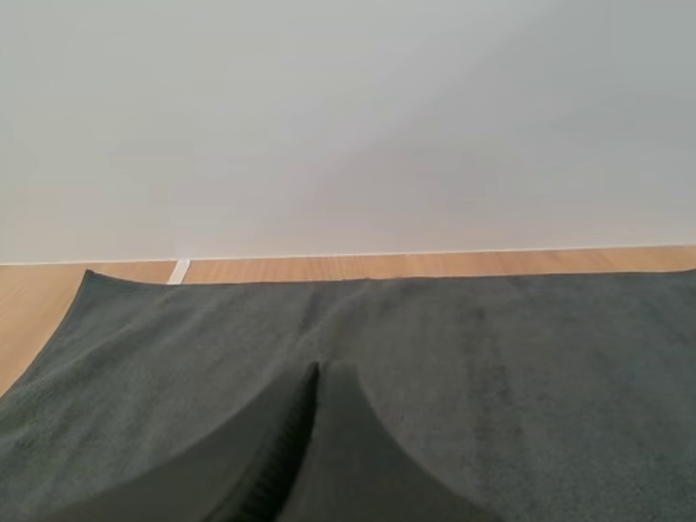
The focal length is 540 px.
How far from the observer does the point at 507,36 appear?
15.96 inches

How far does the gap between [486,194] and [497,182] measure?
1.5 cm

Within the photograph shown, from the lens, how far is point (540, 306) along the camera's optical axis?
0.410 metres

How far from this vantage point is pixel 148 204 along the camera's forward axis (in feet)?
1.564

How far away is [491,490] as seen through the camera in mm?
268

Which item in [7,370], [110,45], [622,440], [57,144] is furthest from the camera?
[57,144]

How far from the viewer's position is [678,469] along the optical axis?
0.274 metres

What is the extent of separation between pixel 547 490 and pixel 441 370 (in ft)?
0.332

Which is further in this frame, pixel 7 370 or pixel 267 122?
pixel 267 122

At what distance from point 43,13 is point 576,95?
0.410 meters

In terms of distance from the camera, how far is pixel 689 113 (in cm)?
43.3

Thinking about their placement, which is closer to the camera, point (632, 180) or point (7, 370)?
point (7, 370)

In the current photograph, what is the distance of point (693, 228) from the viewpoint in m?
0.486

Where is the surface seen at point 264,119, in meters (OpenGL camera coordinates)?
(-0.067, 0.114, -0.439)

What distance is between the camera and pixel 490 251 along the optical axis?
0.497 meters

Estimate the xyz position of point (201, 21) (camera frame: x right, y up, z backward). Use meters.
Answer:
(-0.108, 0.177, -0.402)

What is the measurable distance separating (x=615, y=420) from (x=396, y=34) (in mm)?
306

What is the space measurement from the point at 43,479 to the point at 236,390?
0.353 ft

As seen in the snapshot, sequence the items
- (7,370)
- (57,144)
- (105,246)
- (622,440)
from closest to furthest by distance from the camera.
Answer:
(622,440)
(7,370)
(57,144)
(105,246)

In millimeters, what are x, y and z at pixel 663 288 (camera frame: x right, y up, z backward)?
(258, -22, -427)

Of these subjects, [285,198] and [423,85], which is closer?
[423,85]

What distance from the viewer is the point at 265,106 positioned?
0.433 meters

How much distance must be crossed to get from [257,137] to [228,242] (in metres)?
0.103
